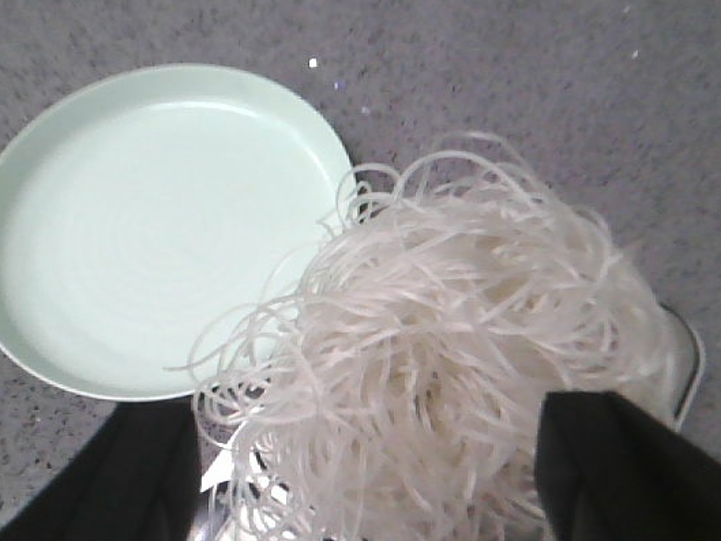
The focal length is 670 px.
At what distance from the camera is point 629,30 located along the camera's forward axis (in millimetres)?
403

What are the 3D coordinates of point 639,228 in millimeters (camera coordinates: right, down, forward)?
(141, -21, 343)

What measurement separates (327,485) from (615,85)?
0.946 ft

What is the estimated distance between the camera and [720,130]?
37.0 cm

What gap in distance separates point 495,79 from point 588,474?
331mm

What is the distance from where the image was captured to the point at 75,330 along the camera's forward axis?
30.8cm

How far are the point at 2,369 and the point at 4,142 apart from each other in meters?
0.132

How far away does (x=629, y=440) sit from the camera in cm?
9.2

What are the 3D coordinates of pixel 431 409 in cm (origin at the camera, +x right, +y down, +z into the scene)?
(2.2, 4.3, 21.1)

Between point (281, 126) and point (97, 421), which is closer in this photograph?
point (97, 421)

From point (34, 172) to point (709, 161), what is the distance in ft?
1.162

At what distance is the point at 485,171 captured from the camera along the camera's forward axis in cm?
35.6

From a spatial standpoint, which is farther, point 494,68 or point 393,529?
point 494,68

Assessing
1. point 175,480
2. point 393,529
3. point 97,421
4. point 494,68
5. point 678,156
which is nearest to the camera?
point 175,480

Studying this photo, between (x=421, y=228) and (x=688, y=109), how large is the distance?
0.798ft

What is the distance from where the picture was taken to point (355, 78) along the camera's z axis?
15.17 inches

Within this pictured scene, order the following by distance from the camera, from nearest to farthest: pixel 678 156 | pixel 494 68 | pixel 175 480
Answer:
pixel 175 480
pixel 678 156
pixel 494 68

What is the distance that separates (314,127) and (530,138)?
118 millimetres

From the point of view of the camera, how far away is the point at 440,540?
0.217 m

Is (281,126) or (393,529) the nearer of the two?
(393,529)

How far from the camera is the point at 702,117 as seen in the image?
0.374 m

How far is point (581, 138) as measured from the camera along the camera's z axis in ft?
1.205

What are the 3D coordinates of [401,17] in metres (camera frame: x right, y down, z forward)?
(0.025, -0.154, 0.408)
